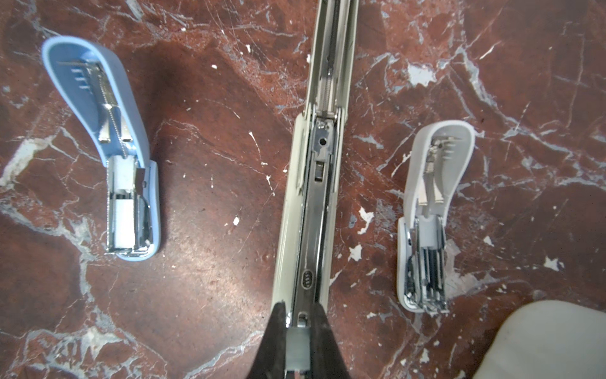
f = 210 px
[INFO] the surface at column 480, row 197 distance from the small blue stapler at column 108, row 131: 23.9 centimetres
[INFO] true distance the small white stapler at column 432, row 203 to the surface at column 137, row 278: 19.2 centimetres
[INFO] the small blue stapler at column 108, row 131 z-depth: 11.8 centimetres
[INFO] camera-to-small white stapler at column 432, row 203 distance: 12.9 centimetres
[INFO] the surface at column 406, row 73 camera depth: 15.0 centimetres
